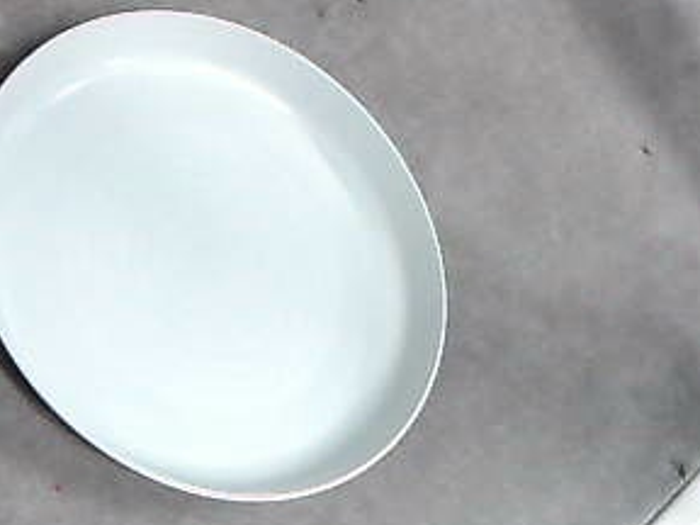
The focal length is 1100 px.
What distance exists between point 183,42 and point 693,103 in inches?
11.80

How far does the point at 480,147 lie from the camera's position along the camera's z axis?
509 mm

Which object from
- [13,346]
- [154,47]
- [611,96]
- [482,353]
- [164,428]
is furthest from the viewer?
[611,96]

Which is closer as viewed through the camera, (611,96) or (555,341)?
(555,341)

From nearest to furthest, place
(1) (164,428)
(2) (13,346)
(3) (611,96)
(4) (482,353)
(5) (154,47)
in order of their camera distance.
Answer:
(2) (13,346)
(1) (164,428)
(5) (154,47)
(4) (482,353)
(3) (611,96)

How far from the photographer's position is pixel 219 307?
15.71 inches

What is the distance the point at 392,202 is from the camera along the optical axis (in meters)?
0.450

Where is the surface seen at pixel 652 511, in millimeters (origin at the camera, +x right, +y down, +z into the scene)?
(128, 106, 475)

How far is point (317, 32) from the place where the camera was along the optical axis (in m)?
0.483

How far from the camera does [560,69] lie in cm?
55.9

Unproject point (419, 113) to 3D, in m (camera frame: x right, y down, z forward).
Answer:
(0.030, -0.065, 0.497)

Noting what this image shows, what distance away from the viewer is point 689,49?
0.621m

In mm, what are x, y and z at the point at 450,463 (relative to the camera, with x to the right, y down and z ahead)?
(39, 78, 430)

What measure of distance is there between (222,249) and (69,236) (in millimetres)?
59

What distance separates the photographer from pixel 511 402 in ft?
1.504

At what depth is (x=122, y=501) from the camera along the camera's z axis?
0.353 m

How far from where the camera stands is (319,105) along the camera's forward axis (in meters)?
0.448

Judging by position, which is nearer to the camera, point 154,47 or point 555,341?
point 154,47

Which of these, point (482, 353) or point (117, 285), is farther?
point (482, 353)

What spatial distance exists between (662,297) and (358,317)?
0.175 metres

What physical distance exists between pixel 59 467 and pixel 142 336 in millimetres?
56

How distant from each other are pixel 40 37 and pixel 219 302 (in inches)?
4.67

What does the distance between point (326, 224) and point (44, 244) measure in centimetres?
11.7
